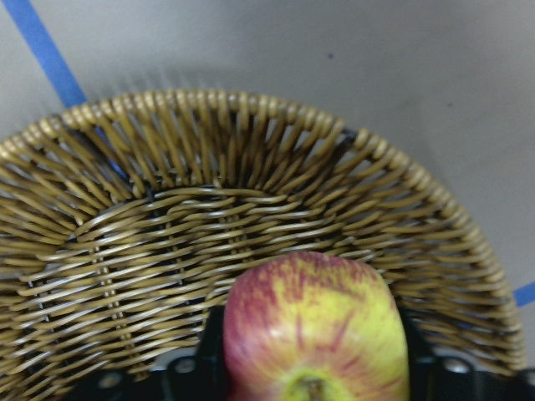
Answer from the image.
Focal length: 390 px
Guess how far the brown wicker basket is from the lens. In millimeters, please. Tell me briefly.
Roughly 166 mm.
